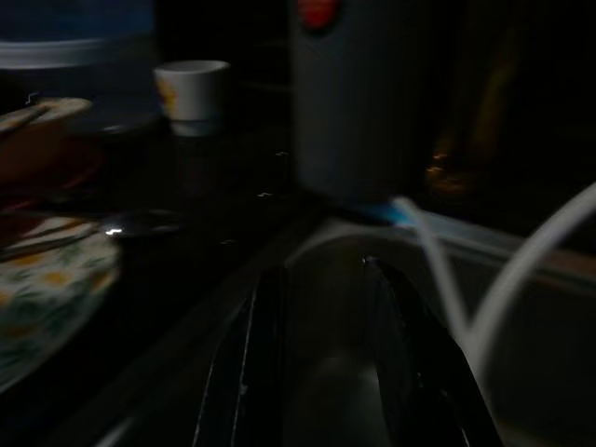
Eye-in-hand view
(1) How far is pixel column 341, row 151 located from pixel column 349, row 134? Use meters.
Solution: 0.017 m
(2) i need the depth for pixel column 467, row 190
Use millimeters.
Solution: The depth is 334 mm.
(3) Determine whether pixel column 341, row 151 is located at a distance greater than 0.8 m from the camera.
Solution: No.
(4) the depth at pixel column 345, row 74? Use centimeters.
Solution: It's 27.8 cm away.
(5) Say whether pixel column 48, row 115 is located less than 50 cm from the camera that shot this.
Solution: Yes.
